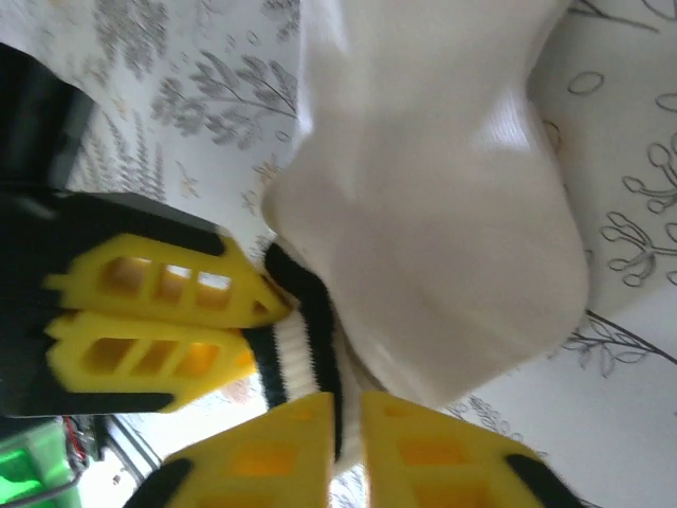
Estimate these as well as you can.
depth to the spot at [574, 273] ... 0.09 m
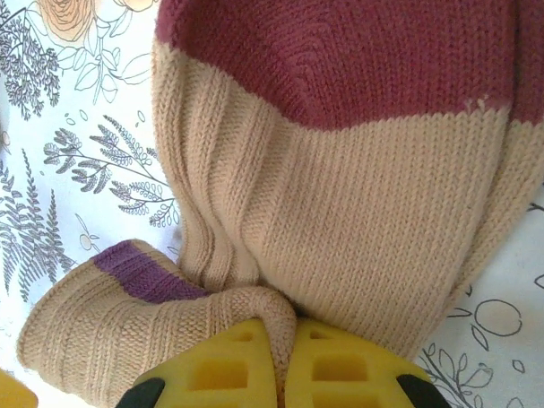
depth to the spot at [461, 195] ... 0.06 m
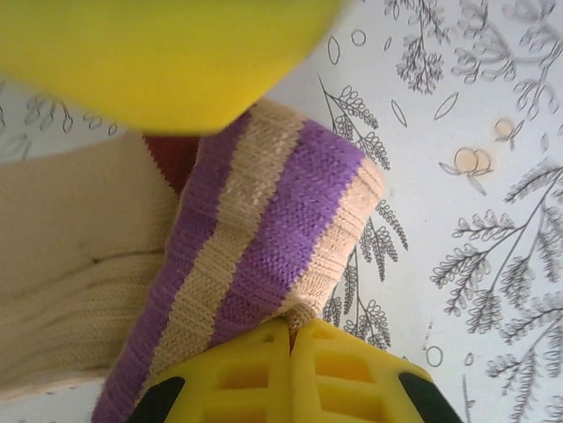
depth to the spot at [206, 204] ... 0.08 m
